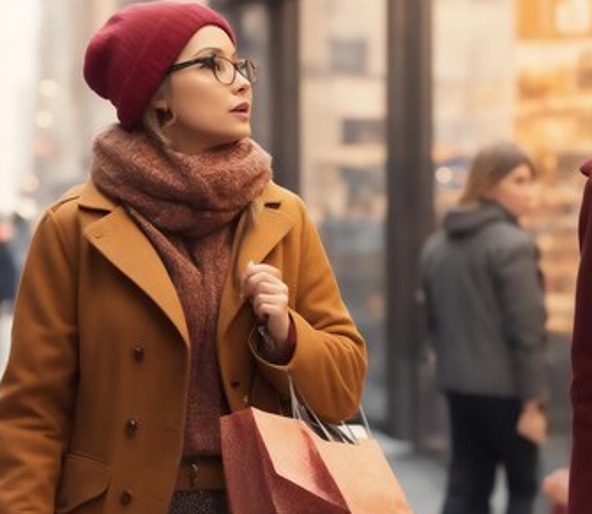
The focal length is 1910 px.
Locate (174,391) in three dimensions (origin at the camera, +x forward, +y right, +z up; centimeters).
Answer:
(340, -22, -24)

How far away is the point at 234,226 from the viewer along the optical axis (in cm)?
356

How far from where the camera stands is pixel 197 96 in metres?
3.49

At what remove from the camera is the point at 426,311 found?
785 centimetres

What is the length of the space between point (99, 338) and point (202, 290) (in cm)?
20

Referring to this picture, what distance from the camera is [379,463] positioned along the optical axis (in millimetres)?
3318

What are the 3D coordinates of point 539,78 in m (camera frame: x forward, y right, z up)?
(10.05, 1.27, 0.93)

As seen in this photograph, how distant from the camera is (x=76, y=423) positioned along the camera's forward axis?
138 inches

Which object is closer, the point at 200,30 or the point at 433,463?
the point at 200,30

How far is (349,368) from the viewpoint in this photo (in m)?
3.47

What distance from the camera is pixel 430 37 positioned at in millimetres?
11517

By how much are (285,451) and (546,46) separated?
23.0 feet

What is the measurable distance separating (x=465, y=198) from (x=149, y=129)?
4094 mm

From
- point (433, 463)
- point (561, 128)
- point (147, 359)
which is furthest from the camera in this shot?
point (433, 463)

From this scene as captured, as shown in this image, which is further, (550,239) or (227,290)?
(550,239)

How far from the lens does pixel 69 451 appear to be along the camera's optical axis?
3.52 meters

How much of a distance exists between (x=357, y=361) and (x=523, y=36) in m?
7.04

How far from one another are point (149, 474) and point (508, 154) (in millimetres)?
4289

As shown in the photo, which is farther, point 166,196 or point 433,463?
point 433,463

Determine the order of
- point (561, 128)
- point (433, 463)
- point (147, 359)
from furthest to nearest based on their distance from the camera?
point (433, 463)
point (561, 128)
point (147, 359)

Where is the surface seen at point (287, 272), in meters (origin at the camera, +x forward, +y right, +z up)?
(3.55, -0.02, -0.03)

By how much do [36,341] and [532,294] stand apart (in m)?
4.12

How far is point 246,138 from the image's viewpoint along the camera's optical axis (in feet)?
11.8
